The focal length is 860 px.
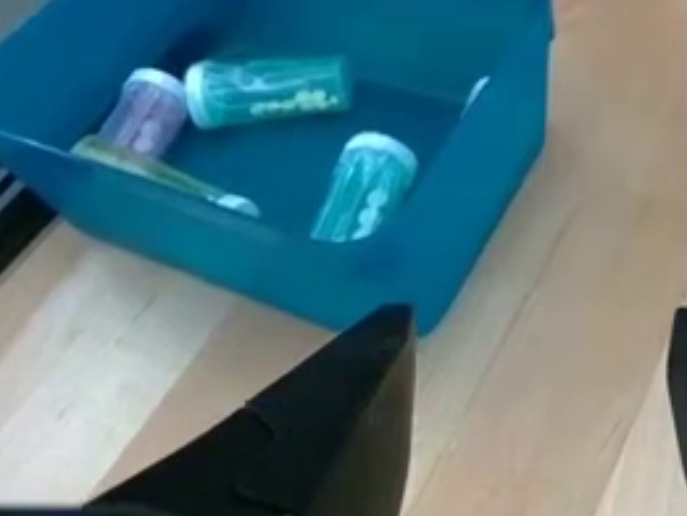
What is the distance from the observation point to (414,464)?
0.253 metres

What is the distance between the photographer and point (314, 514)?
65 millimetres

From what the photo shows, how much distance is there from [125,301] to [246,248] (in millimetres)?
85

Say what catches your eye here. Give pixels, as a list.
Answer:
- blue bin [406,172]

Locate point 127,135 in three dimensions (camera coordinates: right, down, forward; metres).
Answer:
(-0.083, -0.049, 0.348)

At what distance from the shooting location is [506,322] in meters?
0.273

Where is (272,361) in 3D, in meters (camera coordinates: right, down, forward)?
(-0.022, 0.034, 0.291)

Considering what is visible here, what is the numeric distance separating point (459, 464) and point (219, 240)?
98 mm

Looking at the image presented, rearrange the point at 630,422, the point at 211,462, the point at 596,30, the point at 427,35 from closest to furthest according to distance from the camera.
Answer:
the point at 211,462 < the point at 630,422 < the point at 427,35 < the point at 596,30

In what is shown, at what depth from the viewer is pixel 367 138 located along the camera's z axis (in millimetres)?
303

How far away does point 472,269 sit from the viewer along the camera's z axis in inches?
11.39

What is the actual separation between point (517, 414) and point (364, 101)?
155 millimetres

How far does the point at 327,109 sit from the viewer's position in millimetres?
348

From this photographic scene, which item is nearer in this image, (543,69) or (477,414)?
(477,414)

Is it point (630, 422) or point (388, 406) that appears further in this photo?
point (630, 422)

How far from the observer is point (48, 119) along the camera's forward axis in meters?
0.343

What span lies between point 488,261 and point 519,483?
0.260 ft

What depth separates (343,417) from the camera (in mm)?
76
